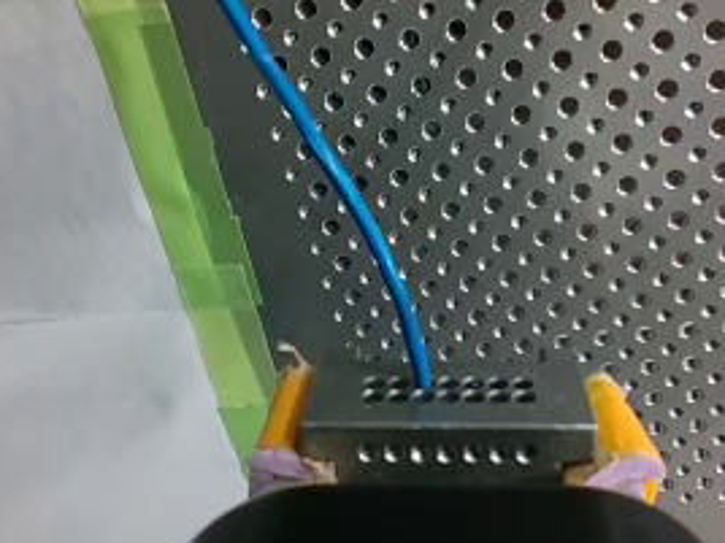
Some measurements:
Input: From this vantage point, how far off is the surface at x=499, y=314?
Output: 39.9 cm.
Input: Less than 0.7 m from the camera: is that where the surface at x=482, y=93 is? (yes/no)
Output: Yes.
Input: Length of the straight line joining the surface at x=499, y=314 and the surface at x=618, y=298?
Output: 5.8 cm.
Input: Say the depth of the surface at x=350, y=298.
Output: 41.7 cm.
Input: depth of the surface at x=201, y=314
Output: 44.2 cm.
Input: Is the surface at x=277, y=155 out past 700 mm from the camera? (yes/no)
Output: No.
